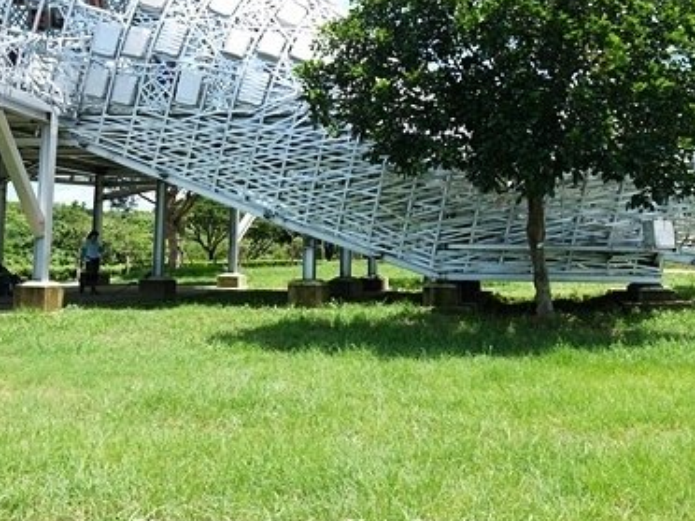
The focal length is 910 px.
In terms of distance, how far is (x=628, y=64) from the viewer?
548 inches

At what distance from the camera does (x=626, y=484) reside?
6.37m

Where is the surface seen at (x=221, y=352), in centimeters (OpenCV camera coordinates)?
(-179, 127, 1323)

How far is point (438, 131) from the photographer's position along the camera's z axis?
50.6ft

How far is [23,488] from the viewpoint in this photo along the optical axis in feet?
21.0

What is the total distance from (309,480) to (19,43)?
1621 centimetres

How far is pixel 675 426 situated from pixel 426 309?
37.6ft

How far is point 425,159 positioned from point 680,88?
14.4 ft

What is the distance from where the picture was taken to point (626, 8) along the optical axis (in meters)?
14.3

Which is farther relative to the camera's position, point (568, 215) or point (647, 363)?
point (568, 215)

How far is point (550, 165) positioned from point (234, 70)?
846cm

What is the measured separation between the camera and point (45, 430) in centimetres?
825

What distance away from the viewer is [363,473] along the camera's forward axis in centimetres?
663

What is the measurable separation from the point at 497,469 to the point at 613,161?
869 centimetres

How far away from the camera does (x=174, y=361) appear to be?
1236cm

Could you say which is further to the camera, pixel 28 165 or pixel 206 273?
pixel 206 273

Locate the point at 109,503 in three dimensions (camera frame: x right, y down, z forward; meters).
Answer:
(-1.55, 1.56, 6.15)

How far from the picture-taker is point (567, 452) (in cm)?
730

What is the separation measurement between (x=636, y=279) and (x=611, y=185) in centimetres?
227

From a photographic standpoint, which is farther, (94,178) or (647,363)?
(94,178)

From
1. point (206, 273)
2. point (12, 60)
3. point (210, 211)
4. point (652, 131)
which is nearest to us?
point (652, 131)

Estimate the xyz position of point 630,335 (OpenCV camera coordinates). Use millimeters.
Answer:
(4580, 1179, 14931)

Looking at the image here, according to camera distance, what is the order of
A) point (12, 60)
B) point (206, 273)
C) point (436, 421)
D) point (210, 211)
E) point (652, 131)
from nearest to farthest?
point (436, 421) < point (652, 131) < point (12, 60) < point (206, 273) < point (210, 211)
